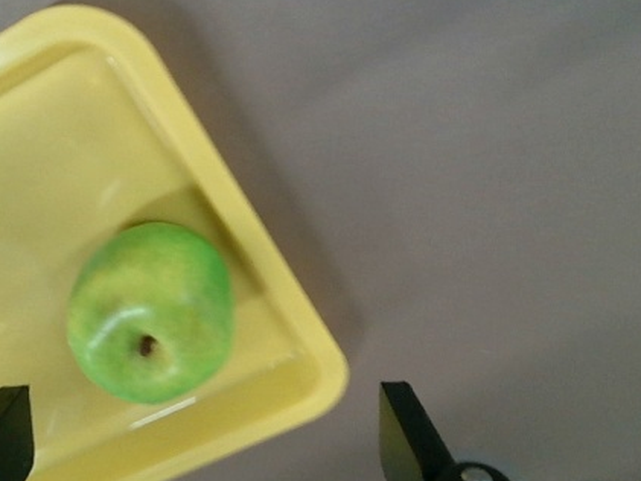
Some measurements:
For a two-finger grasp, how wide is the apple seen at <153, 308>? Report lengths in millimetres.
I'd say 76 mm.

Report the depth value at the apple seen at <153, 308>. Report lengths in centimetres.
I'd say 25.9 cm.

